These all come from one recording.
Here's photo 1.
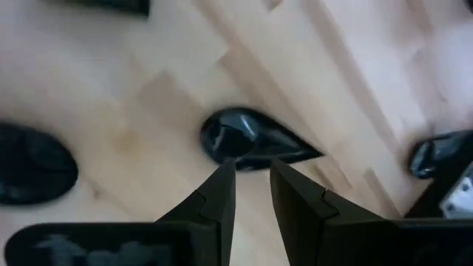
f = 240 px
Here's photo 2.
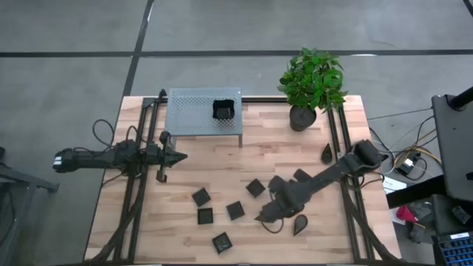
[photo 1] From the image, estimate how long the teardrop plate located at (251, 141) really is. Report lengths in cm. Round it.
8 cm
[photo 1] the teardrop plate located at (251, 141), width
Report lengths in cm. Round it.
4 cm
